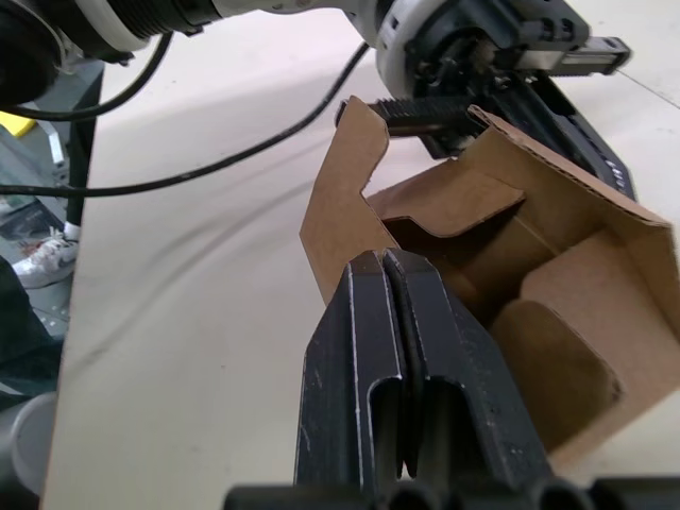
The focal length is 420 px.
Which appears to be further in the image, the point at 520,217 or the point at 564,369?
the point at 520,217

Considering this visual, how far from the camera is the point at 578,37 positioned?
0.14 metres

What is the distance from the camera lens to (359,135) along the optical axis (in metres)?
0.12

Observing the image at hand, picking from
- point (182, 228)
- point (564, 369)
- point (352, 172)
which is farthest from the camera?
point (182, 228)

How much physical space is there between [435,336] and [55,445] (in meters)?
0.21

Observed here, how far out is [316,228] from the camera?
13.7 cm

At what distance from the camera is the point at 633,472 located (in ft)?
0.45

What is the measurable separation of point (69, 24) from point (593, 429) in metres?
0.24

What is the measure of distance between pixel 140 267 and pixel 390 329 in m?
0.22

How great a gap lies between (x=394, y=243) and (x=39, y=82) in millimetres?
192

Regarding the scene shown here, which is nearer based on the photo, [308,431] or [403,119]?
[308,431]

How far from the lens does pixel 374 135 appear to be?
118 mm

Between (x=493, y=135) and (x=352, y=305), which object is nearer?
(x=352, y=305)

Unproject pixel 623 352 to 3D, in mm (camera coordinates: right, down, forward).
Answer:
(58, 20, 85)

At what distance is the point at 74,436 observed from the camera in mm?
190

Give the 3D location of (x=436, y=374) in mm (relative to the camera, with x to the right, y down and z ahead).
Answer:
(13, 17, 58)

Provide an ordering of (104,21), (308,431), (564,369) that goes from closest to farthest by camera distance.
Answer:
(308,431), (564,369), (104,21)

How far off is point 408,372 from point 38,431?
0.34m

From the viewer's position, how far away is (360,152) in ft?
0.40

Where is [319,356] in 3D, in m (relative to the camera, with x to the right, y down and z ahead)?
(-0.004, 0.016, 0.065)

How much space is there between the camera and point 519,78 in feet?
0.46

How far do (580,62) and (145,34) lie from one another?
0.19 meters

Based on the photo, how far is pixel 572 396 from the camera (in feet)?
0.27
